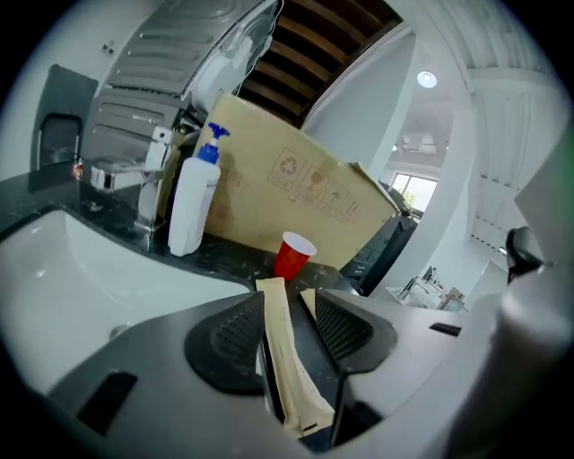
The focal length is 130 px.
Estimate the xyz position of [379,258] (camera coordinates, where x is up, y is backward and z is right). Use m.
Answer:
(-0.300, -1.136, 0.867)

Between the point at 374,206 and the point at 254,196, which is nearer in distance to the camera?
the point at 254,196

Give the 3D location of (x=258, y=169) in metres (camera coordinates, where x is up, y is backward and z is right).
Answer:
(0.106, -0.235, -0.055)

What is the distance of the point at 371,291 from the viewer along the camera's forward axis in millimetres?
1193

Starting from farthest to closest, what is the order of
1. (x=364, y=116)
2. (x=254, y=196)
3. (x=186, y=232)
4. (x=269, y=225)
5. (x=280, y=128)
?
(x=364, y=116)
(x=269, y=225)
(x=254, y=196)
(x=280, y=128)
(x=186, y=232)

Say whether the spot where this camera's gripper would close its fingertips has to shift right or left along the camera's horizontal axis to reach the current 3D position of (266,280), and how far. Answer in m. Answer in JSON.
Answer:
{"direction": "left", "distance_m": 0.044}

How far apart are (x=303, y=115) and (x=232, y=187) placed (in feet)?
5.853

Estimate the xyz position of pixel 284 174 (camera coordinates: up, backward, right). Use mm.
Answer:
(100, -245, -8)

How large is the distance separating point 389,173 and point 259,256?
15.206ft

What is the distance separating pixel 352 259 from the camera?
0.860m

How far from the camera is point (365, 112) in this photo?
0.634m

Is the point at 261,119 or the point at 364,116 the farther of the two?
the point at 364,116

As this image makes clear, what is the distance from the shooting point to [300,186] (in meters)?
0.261

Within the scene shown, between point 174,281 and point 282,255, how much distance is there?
179mm

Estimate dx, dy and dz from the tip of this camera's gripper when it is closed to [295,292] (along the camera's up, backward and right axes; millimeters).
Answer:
(-70, -129, 4)

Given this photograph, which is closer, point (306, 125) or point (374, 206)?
point (374, 206)

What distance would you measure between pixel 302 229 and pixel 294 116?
6.131 feet

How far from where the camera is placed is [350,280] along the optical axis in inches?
37.91

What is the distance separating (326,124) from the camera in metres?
1.081

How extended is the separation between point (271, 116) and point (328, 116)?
4.428ft

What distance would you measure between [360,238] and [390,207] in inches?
5.03

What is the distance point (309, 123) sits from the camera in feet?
5.094

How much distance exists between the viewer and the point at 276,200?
0.269 metres

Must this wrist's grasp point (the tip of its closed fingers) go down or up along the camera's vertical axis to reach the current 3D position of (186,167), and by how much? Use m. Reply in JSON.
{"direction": "up", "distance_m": 0.132}

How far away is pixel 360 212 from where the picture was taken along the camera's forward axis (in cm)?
32.1

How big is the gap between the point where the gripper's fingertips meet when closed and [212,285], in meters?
0.140

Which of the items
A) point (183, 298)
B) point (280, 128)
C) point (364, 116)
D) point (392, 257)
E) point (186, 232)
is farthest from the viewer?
point (392, 257)
